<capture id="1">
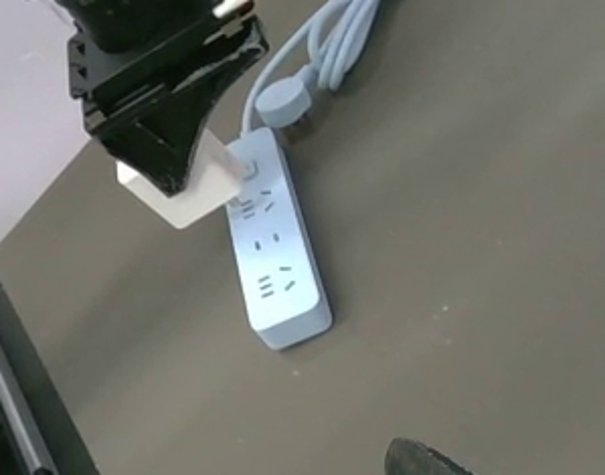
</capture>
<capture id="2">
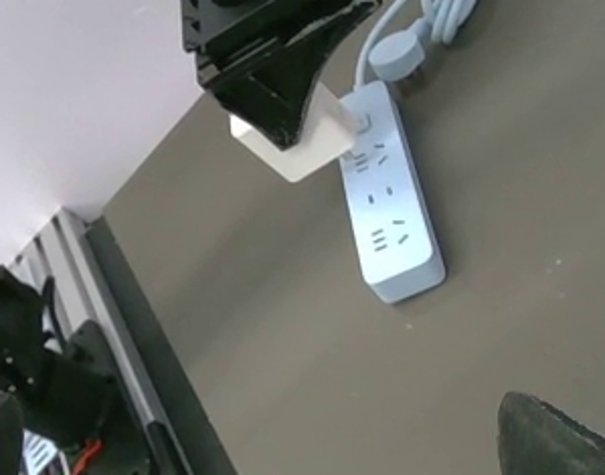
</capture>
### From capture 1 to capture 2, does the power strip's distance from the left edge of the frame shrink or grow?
Grow.

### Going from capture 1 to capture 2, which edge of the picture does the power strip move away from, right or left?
Left.

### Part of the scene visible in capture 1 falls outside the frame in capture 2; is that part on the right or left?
Right.

